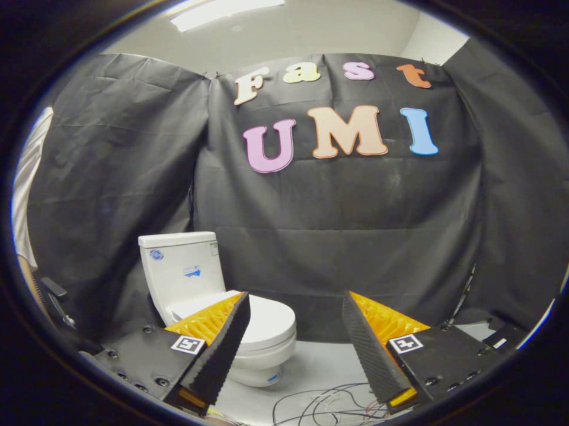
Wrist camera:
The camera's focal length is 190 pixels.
Could you figure out which of the white rounded toilet lid seen at column 268, row 322 and the white ceramic toilet seen at column 249, row 337 is farther away?
=> The white rounded toilet lid, I'd say.
The spot at pixel column 428, row 205 — depth?
=> It's roughly 0.680 m from the lens.
Give me the range from the camera to the white rectangular cistern seen at column 181, row 266.
=> Estimated at 0.688 m.
What depth would a depth sensor at the camera report for the spot at pixel column 288, row 218?
=> Roughly 0.912 m from the viewpoint.
